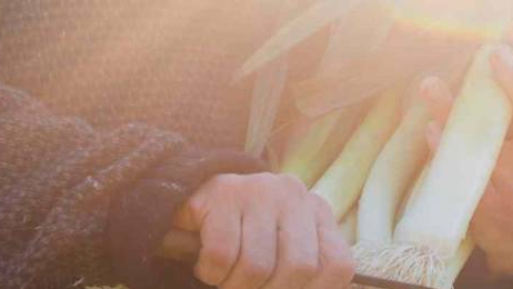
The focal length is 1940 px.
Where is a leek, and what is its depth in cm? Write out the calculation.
Pixel: (459, 162)
Edges: (428, 245), (494, 45)
Apparent size = √((494 - 428)² + (245 - 45)²) = 211 px
Actual size ≈ 14.3 cm
Distance = focal length · actual size / apparent size = 1940 · 14.3 / 211 = 131.5 cm
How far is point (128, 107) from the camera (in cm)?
135.2
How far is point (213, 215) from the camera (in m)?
1.17
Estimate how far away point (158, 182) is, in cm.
118.5
